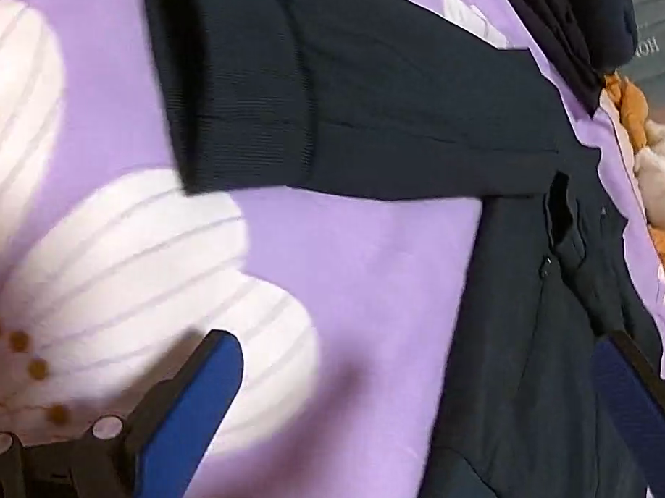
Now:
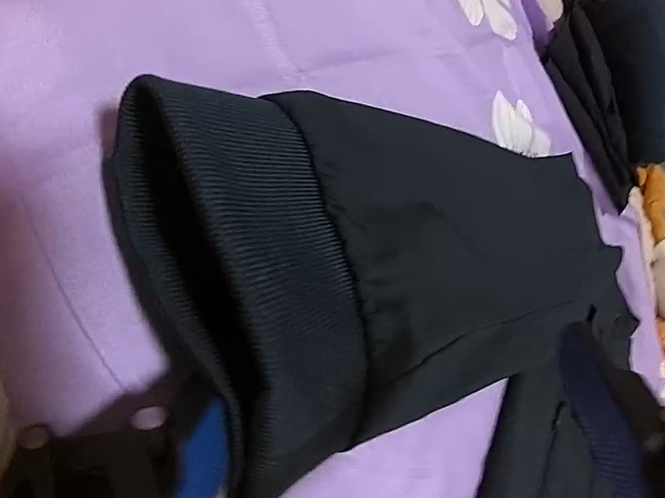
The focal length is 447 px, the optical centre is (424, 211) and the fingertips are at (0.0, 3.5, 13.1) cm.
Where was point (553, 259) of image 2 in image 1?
[514, 116]
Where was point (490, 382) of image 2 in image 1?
[459, 191]
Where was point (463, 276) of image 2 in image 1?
[418, 91]
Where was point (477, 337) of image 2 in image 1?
[433, 144]
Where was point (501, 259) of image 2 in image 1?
[456, 94]
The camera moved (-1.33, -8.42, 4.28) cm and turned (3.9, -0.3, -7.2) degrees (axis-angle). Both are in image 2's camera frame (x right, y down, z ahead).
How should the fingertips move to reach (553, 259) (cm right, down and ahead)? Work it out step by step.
In image 1: (514, 116)
Lens distortion: small
With the camera's turn undone = (514, 116) rotated by (-3.9, 0.3, 7.2) degrees = (525, 159)
Disparity in y = 159 - 259 = -100 px
Pixels from centre = 159 - 211 = -52 px
Depth = (focal length * move down - pixels from centre * move ahead) / disparity = (447 * (-8.42) - (-52) * 4.28) / (-100) = (-3763.74 - (-222.56)) / (-100) = -3541.18 / (-100) = 35.4 cm
Right of the camera ≈ 10.6 cm
Down from the camera ≈ 4.0 cm
Offset = (right, down, depth) - fingertips = (10.6, 4.0, 35.4) - (0.0, 3.5, 13.1) = (10.6, 0.5, 22.3) cm
Would closing now pinch that exact spot? no
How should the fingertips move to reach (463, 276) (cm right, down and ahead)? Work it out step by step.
In image 1: (418, 91)
Lens distortion: small
With the camera's turn undone = (418, 91) rotated by (-3.9, 0.3, 7.2) degrees = (433, 123)
Disparity in y = 123 - 276 = -153 px
Pixels from centre = 123 - 211 = -88 px
Depth = (focal length * move down - pixels from centre * move ahead) / disparity = (447 * (-8.42) - (-88) * 4.28) / (-153) = (-3763.74 - (-376.64)) / (-153) = -3387.1 / (-153) = 22.1 cm
Right of the camera = (x - centre x) * depth / focal length = (463 - 424) * 22.1 / 447 = 1.9 cm
Down from the camera = (y - centre y) * depth / focal length = (276 - 211) * 22.1 / 447 = 3.2 cm
Offset = (right, down, depth) - fingertips = (1.9, 3.2, 22.1) - (0.0, 3.5, 13.1) = (1.9, -0.3, 9.0) cm
Would closing now pinch that exact spot? no
